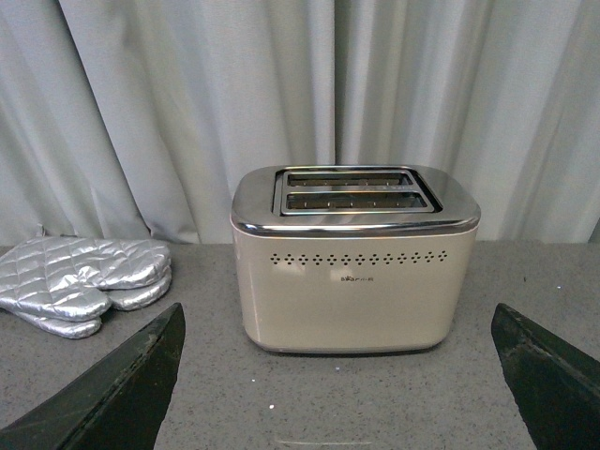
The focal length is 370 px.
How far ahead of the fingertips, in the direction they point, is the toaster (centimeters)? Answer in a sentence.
Depth-wise, along the approach, the toaster lies in front of the fingers by 21.4 cm.
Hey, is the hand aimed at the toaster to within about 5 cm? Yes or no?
No
